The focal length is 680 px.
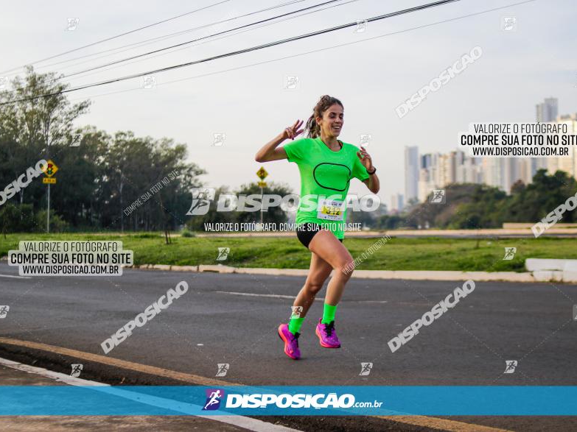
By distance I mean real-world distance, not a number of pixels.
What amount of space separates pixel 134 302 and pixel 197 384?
20.4 feet

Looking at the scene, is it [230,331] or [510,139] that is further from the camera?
[510,139]

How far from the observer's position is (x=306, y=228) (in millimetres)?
5292

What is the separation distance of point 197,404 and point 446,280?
37.8 ft

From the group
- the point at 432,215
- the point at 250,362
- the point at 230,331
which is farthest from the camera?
the point at 432,215

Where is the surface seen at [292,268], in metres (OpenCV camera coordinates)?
(0.12, 1.46, 18.92)

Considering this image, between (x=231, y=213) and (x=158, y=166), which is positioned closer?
(x=231, y=213)

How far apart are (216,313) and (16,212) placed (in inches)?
1018

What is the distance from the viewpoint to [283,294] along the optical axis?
12110 millimetres

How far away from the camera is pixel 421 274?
52.8 ft

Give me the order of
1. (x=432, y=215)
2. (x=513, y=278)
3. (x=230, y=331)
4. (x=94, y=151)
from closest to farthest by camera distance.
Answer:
(x=230, y=331), (x=513, y=278), (x=94, y=151), (x=432, y=215)

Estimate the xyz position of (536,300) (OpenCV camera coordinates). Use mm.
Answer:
(3904, 1336, 10661)

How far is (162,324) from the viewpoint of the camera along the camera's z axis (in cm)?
834

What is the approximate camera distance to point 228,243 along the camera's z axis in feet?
83.0

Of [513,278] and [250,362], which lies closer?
[250,362]

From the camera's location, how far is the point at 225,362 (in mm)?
5925

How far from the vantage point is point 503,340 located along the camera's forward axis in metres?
6.95

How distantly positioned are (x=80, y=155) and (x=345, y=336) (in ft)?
176

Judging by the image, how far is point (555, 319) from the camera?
8.41 m

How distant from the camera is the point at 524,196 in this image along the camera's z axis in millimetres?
59337

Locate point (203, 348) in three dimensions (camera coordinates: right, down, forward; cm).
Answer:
(-83, 130, 666)

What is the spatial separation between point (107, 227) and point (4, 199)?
7.17m

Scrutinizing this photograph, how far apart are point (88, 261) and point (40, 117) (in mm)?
33938
